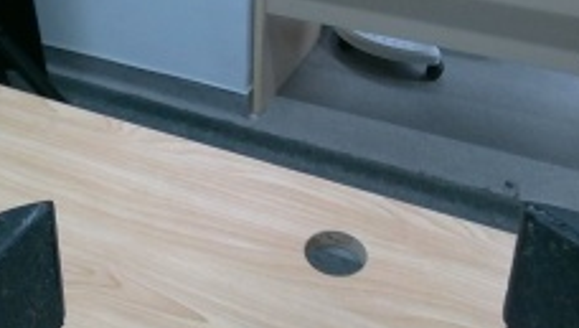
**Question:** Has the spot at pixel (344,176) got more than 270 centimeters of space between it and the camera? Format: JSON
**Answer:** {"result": false}

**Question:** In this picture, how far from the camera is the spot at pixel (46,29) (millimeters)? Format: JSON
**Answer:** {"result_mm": 1749}

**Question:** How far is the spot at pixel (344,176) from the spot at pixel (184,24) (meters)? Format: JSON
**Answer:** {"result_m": 0.624}

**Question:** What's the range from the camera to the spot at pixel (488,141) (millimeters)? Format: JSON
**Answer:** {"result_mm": 1666}

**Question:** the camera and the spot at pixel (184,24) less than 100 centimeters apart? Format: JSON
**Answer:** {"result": false}

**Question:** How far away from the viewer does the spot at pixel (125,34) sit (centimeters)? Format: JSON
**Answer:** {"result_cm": 166.0}

